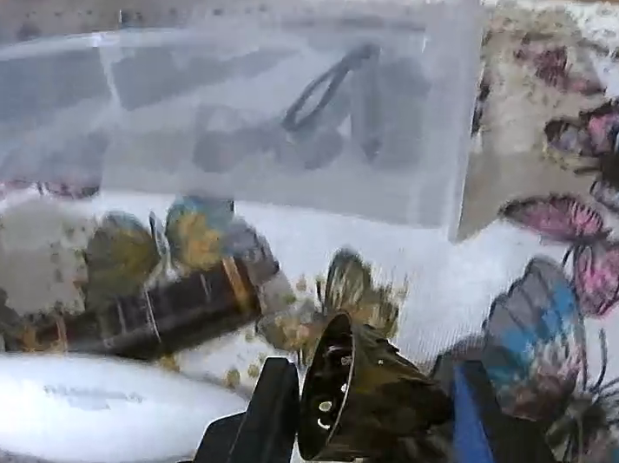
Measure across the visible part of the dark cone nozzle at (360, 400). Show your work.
Physical size ≈ 2.9 cm
Opposite edges: (309, 459), (401, 355)
Size in pixels = √((401 - 309)² + (459 - 355)²) = 139 px
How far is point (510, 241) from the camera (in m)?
0.181
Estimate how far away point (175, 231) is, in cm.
19.0
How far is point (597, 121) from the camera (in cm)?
23.2
